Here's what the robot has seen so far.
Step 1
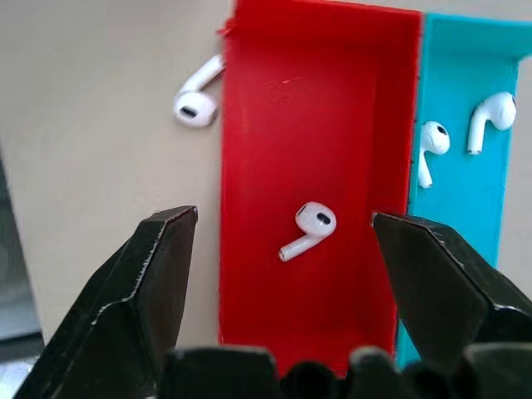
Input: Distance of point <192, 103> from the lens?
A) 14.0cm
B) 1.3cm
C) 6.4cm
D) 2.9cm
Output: A
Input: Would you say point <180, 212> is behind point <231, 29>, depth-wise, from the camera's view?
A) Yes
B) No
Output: B
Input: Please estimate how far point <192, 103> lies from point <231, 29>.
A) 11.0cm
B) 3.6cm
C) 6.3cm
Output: B
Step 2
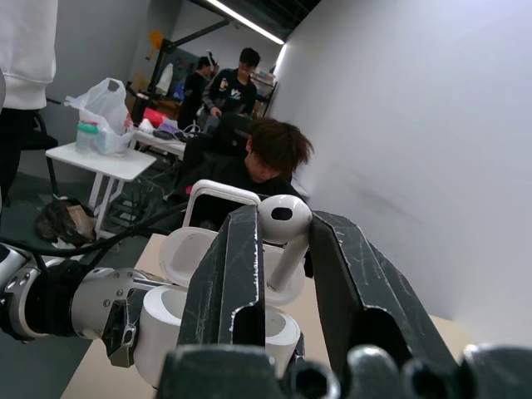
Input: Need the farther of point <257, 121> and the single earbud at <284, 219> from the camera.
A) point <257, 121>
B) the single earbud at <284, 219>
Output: A
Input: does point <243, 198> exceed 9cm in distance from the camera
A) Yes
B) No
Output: A
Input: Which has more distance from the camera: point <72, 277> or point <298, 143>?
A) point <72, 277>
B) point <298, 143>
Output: B
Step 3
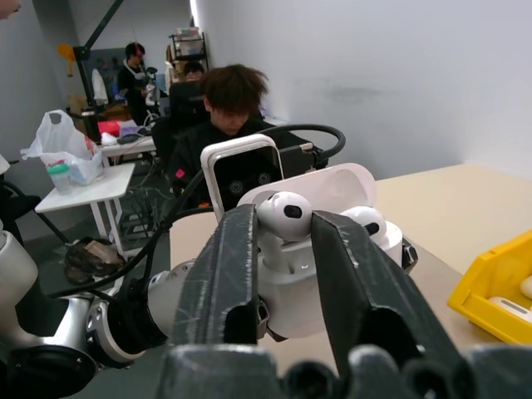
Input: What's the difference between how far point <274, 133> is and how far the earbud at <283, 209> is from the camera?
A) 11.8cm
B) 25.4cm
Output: A
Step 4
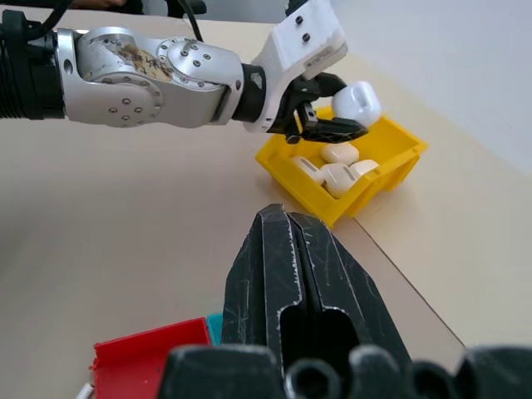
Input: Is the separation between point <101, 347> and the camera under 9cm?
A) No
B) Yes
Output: A
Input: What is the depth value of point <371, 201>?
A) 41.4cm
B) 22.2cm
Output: A
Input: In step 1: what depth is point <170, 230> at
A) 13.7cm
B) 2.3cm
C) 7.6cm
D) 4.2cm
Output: C
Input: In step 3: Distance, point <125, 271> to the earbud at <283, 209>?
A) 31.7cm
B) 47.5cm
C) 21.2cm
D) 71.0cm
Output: C
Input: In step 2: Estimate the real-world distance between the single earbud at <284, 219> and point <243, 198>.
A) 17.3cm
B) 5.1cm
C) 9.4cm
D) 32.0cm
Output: C
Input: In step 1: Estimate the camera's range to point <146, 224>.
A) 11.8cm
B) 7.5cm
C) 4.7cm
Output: B
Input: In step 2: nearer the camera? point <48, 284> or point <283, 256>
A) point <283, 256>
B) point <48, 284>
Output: A
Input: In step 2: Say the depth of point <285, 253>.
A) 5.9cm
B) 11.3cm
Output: B
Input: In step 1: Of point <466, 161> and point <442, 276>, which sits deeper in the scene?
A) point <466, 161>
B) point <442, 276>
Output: A
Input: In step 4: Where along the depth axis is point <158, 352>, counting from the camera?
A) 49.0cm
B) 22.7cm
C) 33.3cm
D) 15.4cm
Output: B
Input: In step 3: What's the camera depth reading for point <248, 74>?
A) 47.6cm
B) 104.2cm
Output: B
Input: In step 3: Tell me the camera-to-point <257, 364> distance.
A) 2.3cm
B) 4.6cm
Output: B
